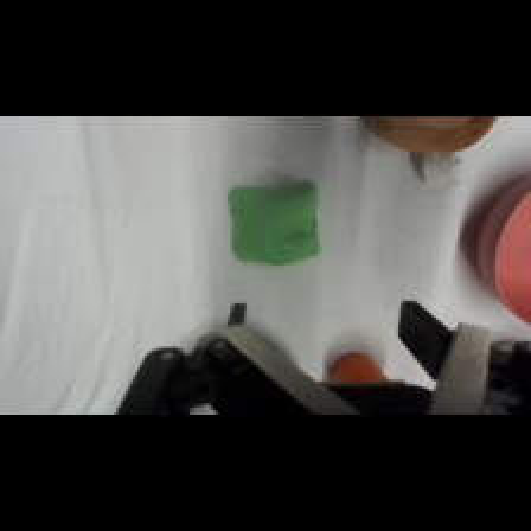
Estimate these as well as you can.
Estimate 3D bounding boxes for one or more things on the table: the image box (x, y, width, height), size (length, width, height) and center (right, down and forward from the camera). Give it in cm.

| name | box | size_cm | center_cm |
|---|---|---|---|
| green cloth | [228, 185, 92, 81] | [9.4, 8.0, 3.4] | [1.1, -4.3, 30.7] |

